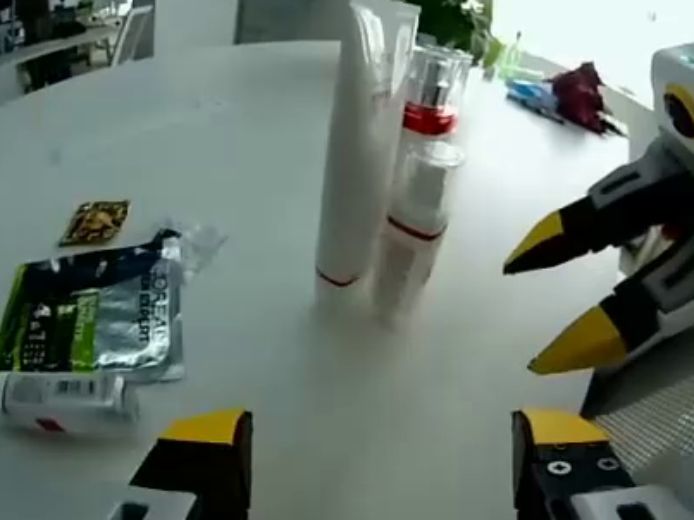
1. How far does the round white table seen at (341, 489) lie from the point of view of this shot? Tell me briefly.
15.5 cm.
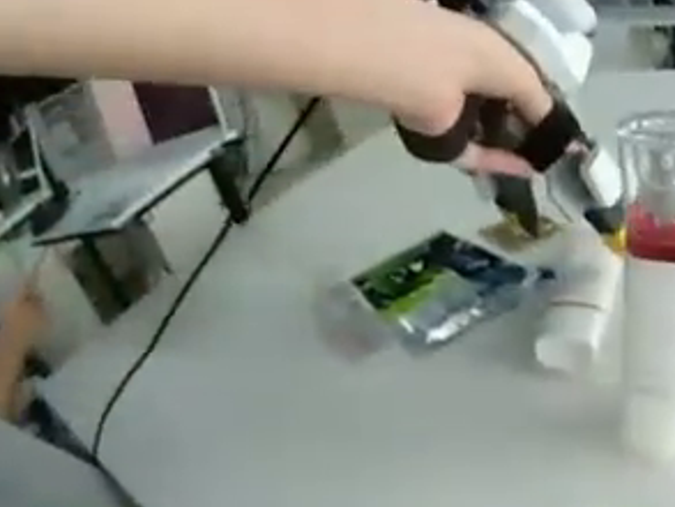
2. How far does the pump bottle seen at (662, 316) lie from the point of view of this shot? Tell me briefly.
16.2 cm.
